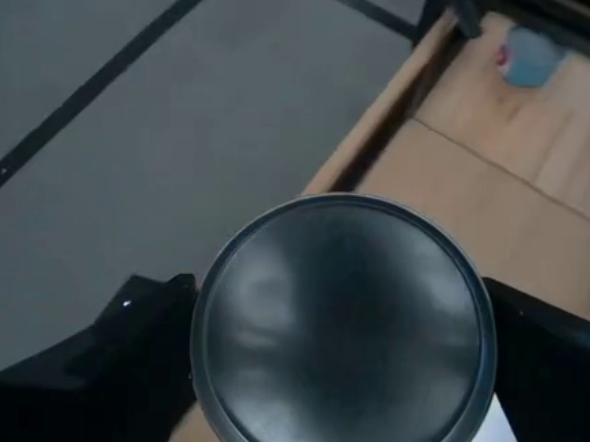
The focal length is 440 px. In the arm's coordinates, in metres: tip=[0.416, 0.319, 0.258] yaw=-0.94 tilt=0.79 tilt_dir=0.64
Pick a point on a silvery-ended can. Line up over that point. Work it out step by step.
Silvery-ended can: pixel (342, 332)
Where the gripper would land: (344, 302)
Error right in the image ~ -0.001 m
Error up in the image ~ -0.010 m
Image right, in the arm's axes = (cos(yaw), sin(yaw)) = (cos(-0.94), sin(-0.94)) = (0.590, -0.808)
Image up, in the arm's axes = (-sin(yaw), cos(yaw)) = (0.808, 0.590)
Move = error right * image right + error up * image up = -0.001 * (0.590, -0.808) + (-0.010) * (0.808, 0.590) = (-0.009, -0.005) m
New position = tip + move = (0.416, 0.319) + (-0.009, -0.005) = (0.407, 0.314) m
Length of the move = sqrt((-0.009)**2 + (-0.005)**2) = 0.010 m
Lined up already (within 0.02 m)? 0.010 < 0.02, so yes
